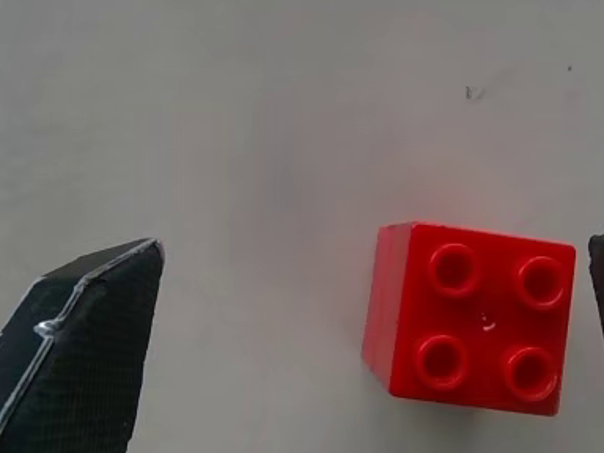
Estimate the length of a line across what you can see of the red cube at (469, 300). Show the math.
True size ≈ 3.0 cm
Opposite edges: (457, 405), (478, 232)
Size in pixels = √((478 - 457)² + (405 - 232)²) = 174 px
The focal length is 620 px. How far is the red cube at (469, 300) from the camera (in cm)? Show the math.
Distance = focal length × true size / size in pixels = 620 × 3.0 / 174 = 10.7 cm
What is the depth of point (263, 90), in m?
0.134
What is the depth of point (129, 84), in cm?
13.3
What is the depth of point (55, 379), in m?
0.066
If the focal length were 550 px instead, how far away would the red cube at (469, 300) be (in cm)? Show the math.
Distance = focal length × true size / size in pixels = 550 × 3.0 / 174 = 9.5 cm
